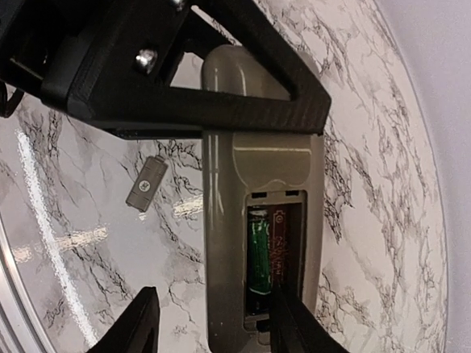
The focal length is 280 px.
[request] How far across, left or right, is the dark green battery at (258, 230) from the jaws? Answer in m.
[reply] 0.016 metres to the right.
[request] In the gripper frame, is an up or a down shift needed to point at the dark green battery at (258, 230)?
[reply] Up.
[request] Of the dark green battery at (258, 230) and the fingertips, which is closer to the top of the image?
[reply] The dark green battery at (258, 230).
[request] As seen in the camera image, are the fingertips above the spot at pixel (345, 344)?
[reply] Yes.
